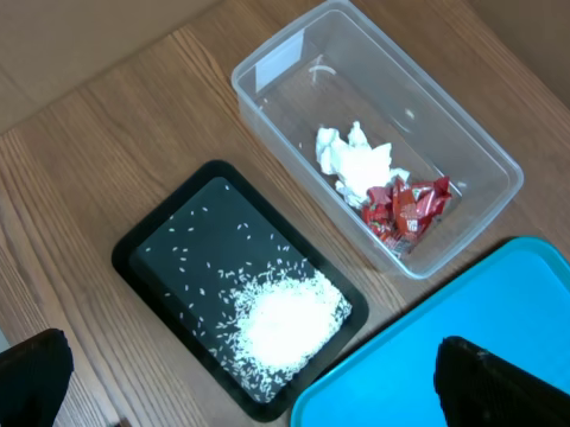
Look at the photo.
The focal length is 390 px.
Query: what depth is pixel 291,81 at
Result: 0.552 m
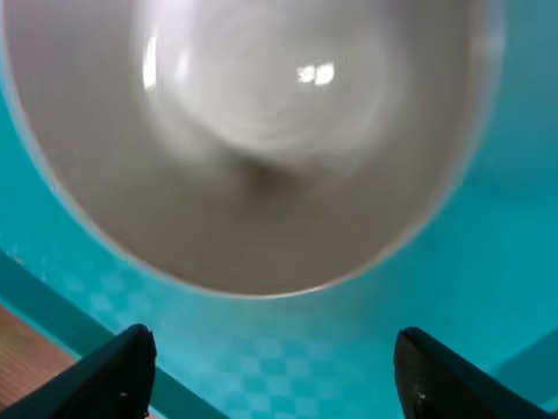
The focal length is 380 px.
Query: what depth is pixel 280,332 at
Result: 0.175 m
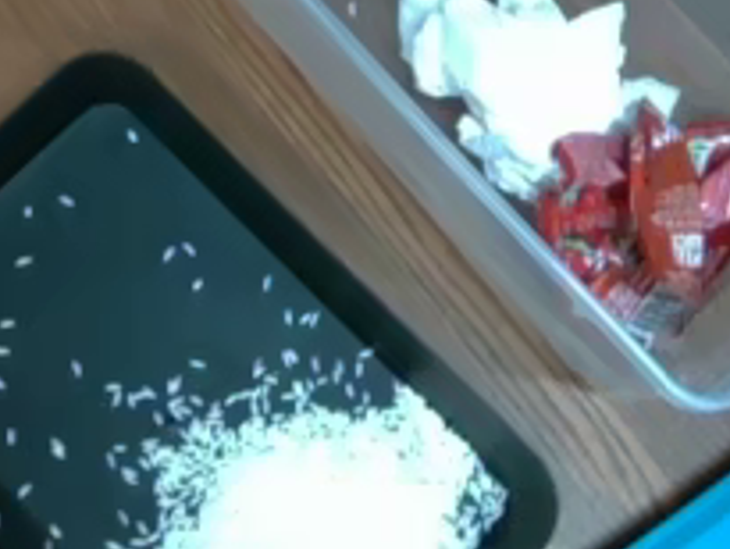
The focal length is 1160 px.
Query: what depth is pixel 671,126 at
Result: 0.507 m
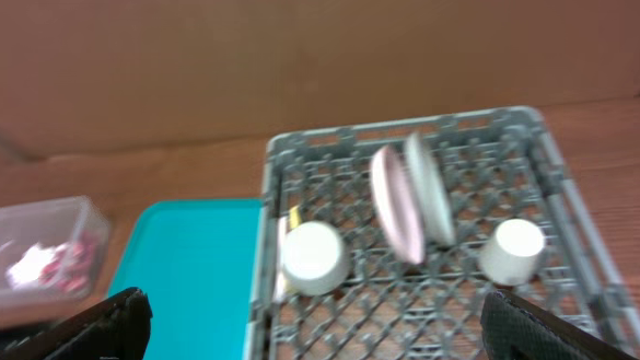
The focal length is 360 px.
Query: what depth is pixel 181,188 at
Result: 0.807 m
